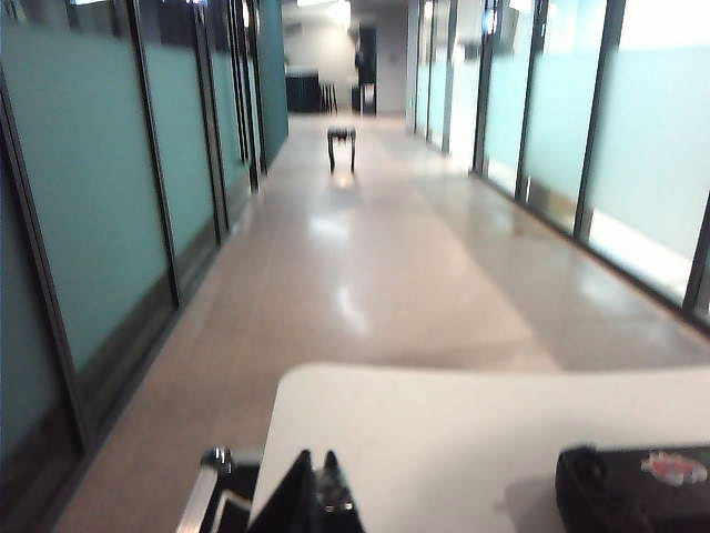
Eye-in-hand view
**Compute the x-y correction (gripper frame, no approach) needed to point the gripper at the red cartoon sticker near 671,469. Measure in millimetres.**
right 266 / down 276

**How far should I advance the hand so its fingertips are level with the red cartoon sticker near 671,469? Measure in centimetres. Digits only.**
22.8

